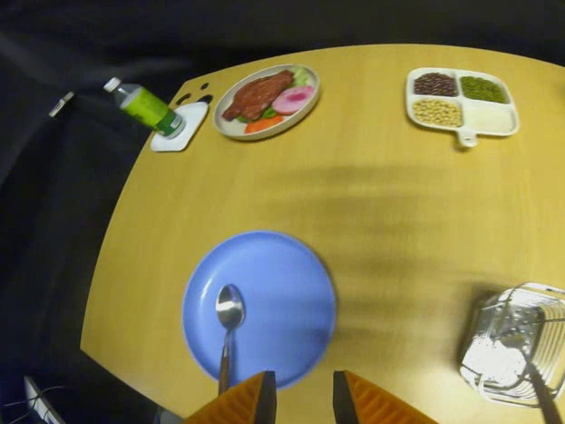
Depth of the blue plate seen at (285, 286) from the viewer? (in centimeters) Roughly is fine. around 34 cm
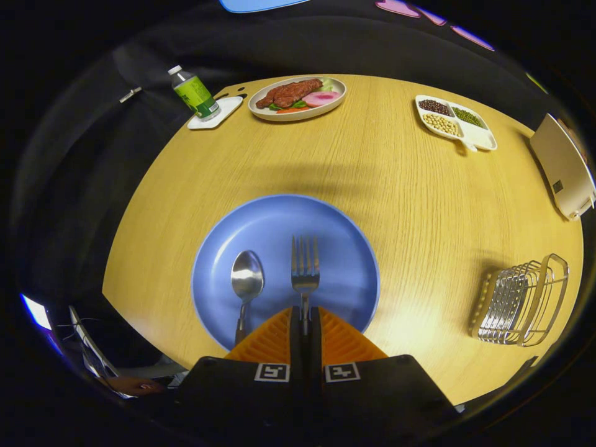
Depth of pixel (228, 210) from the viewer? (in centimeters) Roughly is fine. around 28 cm
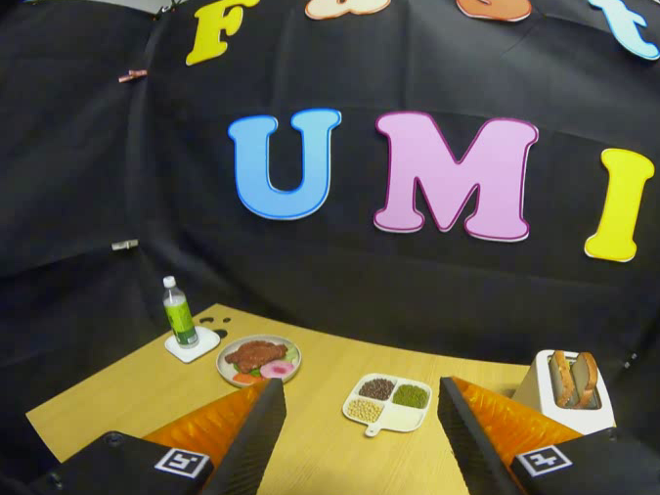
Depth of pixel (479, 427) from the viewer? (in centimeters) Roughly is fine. around 9 cm
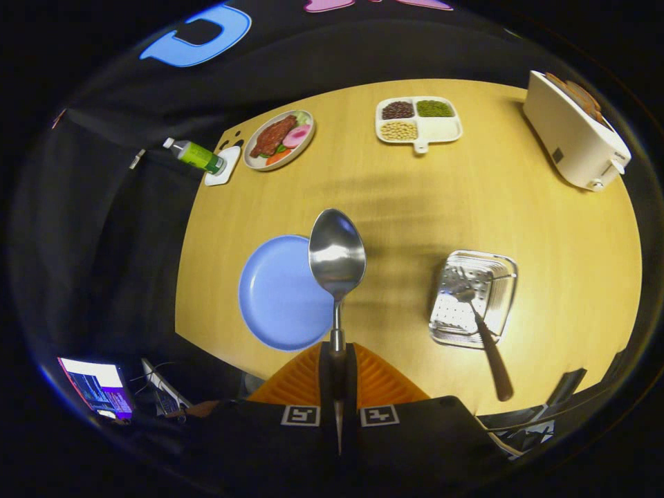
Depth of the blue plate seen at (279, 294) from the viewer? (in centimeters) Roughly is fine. around 38 cm
